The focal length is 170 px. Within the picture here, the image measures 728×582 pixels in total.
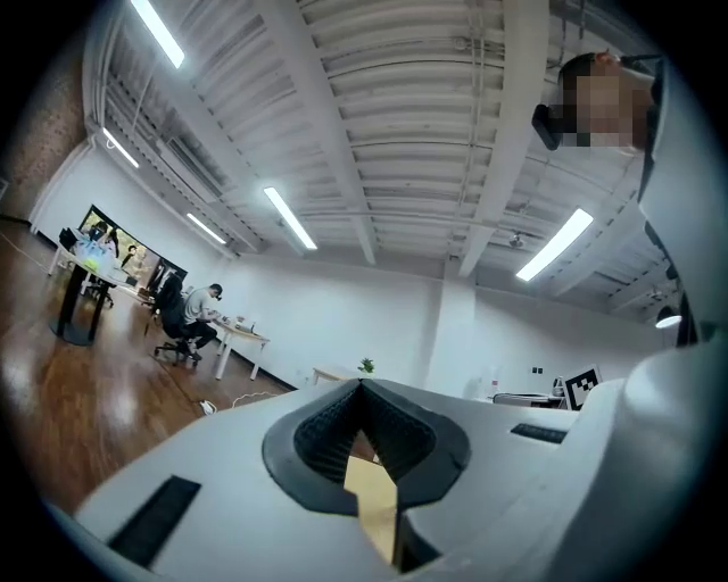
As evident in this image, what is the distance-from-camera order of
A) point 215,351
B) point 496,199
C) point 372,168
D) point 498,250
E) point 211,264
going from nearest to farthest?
1. point 496,199
2. point 372,168
3. point 498,250
4. point 215,351
5. point 211,264

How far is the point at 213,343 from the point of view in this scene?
9.277 ft

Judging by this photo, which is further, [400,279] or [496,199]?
[400,279]

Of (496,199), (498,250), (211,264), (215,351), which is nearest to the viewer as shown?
(496,199)

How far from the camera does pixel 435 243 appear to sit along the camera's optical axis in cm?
233.7

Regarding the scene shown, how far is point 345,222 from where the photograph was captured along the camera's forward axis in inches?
98.33

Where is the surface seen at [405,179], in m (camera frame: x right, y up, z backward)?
(0.455, 1.166, -1.570)

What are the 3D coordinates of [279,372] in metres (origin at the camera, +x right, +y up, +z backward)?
(-1.389, -1.373, -2.595)

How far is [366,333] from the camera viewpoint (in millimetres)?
2519

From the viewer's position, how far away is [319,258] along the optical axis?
317.2cm

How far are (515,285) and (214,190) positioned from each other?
195.06 inches

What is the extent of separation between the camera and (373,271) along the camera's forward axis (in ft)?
9.402

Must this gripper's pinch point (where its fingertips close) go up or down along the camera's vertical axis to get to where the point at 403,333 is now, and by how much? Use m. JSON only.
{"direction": "down", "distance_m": 0.559}

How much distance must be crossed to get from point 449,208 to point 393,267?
126.7cm

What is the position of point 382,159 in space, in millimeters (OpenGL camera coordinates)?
(209, 1298, -1446)

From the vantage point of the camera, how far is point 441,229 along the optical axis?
204.0 cm

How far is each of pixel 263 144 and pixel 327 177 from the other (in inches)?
34.70

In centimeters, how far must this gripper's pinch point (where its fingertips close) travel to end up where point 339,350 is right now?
257.8

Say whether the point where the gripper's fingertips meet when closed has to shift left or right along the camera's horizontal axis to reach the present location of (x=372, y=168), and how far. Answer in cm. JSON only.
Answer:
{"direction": "right", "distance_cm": 10.7}

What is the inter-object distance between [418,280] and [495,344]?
4.909 ft

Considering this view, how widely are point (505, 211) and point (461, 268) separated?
3.144 ft

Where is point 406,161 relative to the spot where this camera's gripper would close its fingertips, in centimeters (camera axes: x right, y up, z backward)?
(42.3, 129.3, -128.1)

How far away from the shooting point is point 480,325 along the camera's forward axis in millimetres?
2154

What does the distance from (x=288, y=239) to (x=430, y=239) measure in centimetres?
234.9

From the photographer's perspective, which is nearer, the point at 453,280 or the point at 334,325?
the point at 453,280

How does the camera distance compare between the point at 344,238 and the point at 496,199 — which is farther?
the point at 344,238

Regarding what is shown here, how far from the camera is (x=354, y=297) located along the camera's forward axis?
109.29 inches
